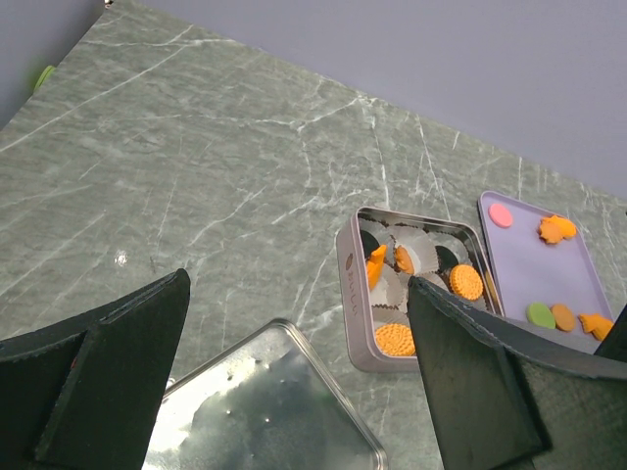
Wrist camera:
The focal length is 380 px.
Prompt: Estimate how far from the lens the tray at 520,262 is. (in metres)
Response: Roughly 0.593 metres from the viewpoint.

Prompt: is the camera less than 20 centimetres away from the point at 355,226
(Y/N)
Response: N

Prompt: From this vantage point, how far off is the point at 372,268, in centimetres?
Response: It's 43.9 centimetres away.

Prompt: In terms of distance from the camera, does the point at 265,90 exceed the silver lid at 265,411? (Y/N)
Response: Y

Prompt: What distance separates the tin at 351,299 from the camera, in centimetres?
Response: It's 43.0 centimetres away.

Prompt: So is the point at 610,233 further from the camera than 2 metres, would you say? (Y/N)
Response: N

